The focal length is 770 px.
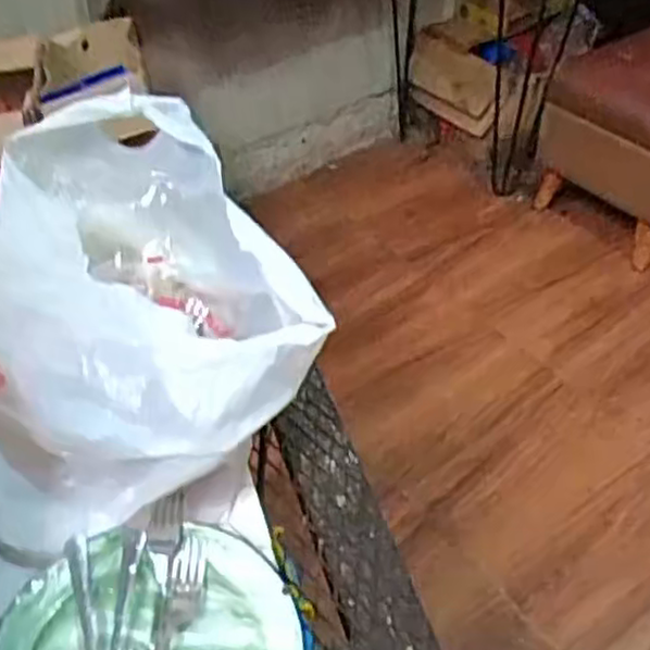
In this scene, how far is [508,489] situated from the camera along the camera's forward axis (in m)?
1.581

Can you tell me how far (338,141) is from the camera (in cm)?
232.9

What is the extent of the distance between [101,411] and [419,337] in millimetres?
1323

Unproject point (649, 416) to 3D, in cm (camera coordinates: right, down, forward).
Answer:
(73.1, 20.7, 174.6)

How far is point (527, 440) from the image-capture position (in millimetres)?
1666

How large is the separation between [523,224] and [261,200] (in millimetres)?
799

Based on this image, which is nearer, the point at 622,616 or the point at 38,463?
the point at 38,463

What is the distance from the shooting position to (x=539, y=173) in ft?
7.451

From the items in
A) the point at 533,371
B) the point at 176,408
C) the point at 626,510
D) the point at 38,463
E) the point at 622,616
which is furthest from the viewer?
the point at 533,371

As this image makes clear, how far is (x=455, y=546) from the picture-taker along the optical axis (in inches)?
58.08

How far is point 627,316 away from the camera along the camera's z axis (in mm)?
1930

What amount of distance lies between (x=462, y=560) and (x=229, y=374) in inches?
40.91

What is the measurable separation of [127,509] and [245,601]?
0.388 feet

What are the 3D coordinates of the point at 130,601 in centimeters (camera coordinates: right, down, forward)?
(-14.7, 21.0, 58.1)

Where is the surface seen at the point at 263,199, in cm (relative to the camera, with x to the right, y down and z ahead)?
(-19.0, -38.8, 239.0)

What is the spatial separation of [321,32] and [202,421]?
1736 millimetres

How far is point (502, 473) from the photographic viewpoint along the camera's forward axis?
1.616 m

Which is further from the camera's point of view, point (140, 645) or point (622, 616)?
point (622, 616)

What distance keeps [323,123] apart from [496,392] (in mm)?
970

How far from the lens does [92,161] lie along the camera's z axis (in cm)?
79.0

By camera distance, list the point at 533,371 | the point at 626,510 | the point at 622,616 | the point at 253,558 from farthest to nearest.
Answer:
1. the point at 533,371
2. the point at 626,510
3. the point at 622,616
4. the point at 253,558

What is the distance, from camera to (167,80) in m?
1.962

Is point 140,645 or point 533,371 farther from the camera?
point 533,371
